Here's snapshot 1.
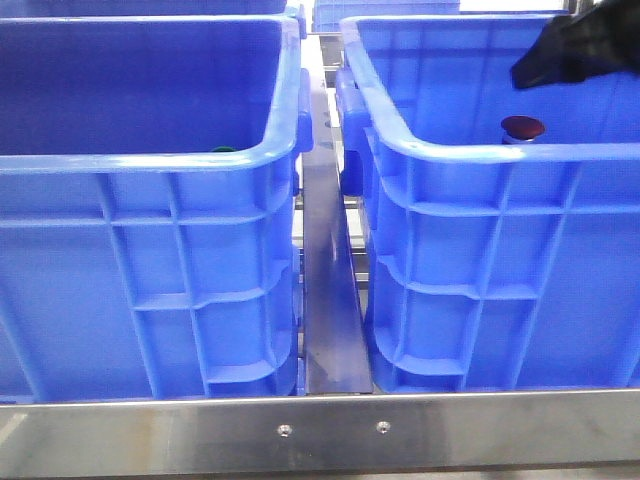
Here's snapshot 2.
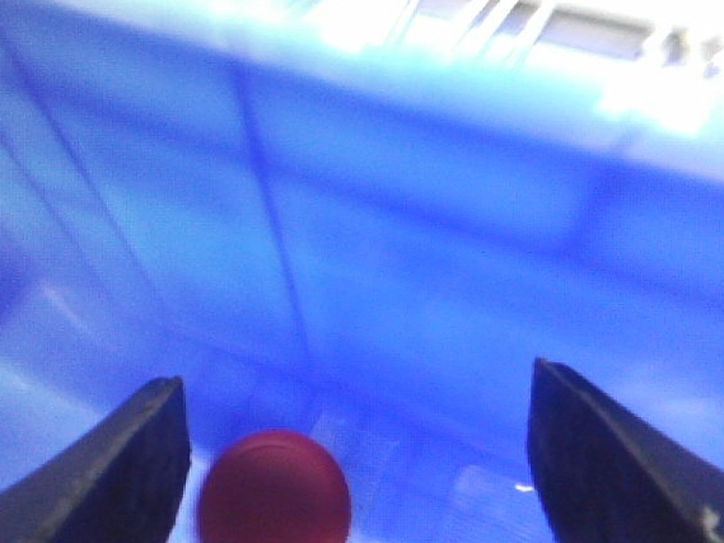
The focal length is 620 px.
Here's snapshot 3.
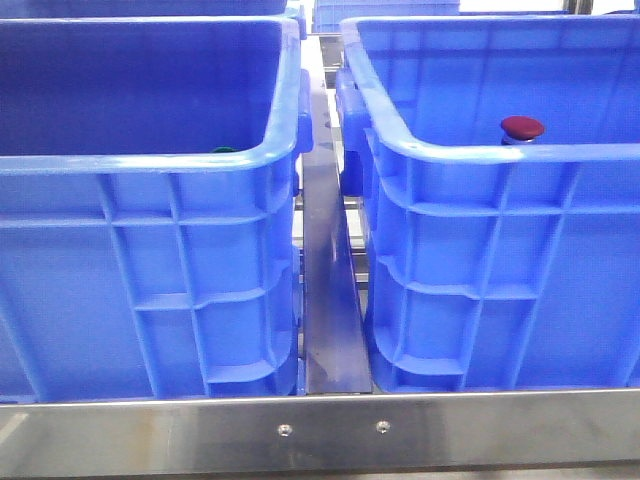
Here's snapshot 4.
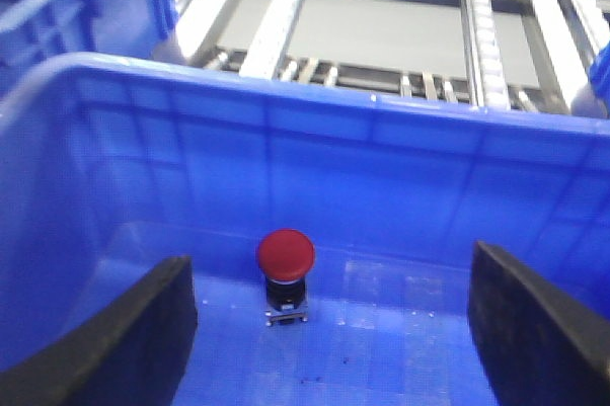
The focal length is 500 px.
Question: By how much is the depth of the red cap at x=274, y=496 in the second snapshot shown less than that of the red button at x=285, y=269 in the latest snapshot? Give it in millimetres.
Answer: 164 millimeters

